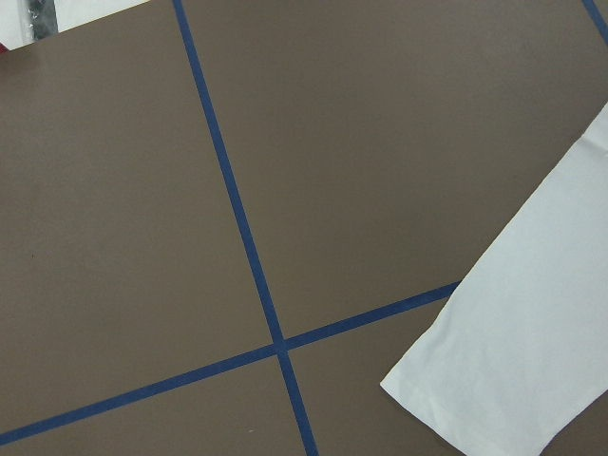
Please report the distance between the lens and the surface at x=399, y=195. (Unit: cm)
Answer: 41.8
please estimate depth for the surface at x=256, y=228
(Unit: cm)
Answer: 42.3
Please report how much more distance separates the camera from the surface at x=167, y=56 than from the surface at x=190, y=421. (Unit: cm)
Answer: 8.2
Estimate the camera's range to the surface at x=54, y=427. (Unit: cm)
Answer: 39.8
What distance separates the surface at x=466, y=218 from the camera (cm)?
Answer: 40.8
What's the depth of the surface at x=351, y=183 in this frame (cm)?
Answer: 42.5
